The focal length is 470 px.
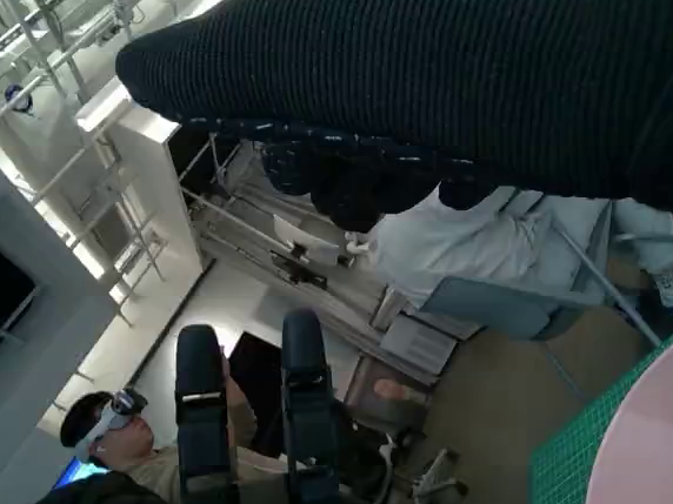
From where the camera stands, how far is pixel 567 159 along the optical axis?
0.073 meters

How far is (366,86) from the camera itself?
0.077 meters

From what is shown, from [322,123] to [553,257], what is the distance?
3.510ft

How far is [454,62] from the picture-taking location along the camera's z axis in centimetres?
7.3

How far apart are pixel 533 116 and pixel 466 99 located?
1.0cm

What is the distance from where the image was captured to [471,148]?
77mm

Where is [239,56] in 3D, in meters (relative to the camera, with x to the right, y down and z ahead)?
(-0.017, -0.034, 0.082)

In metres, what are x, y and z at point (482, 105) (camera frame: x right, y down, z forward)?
(0.023, -0.023, 0.074)

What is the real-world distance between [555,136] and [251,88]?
0.051m

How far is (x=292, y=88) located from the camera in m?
0.081

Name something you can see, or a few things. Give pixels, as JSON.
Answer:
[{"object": "headset", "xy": [98, 428]}]

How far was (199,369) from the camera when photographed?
0.539ft

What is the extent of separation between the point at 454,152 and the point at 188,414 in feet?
0.404

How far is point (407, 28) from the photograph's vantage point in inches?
2.93

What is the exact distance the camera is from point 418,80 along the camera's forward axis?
0.076m
